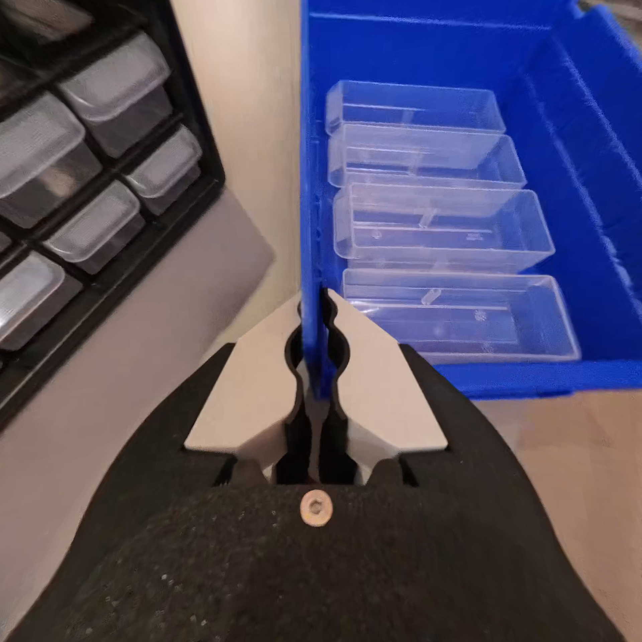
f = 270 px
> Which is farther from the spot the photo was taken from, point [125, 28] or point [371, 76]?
point [371, 76]
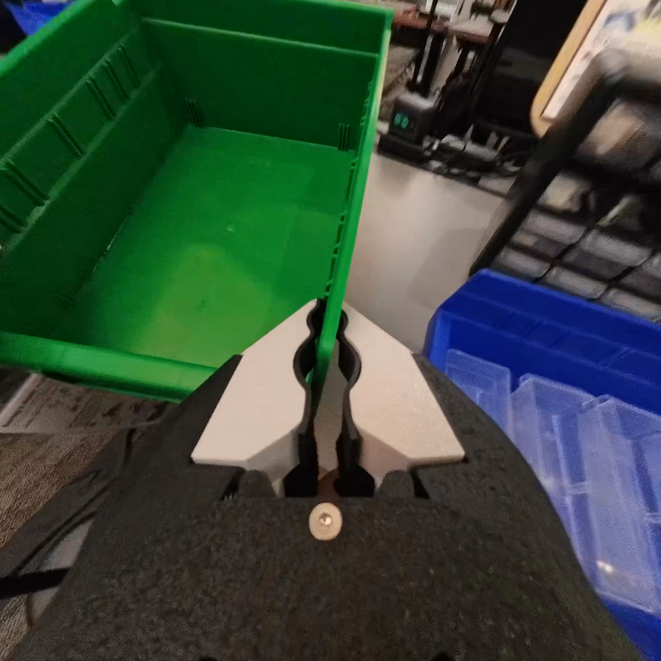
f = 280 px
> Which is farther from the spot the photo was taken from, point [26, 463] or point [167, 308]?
point [26, 463]
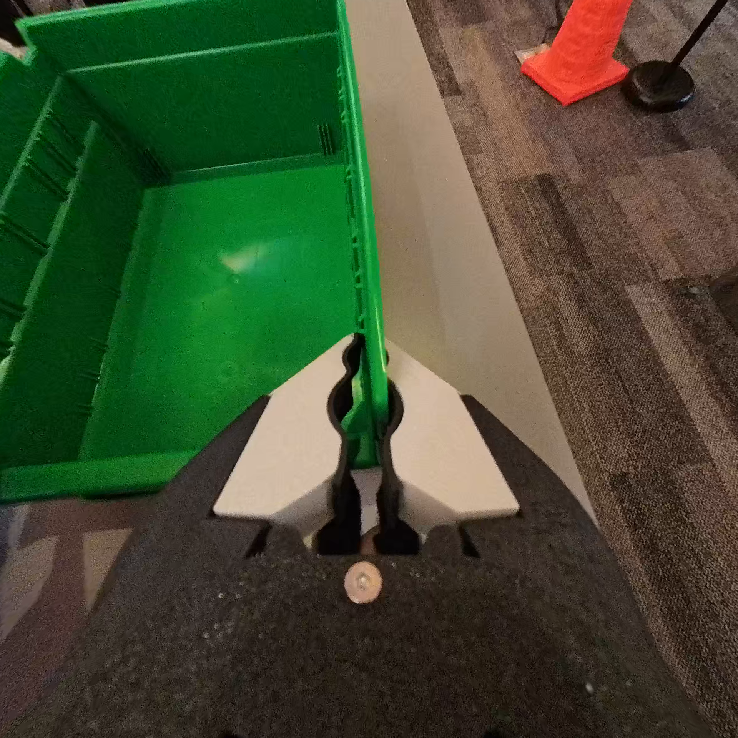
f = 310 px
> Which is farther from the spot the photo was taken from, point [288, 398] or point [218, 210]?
point [218, 210]
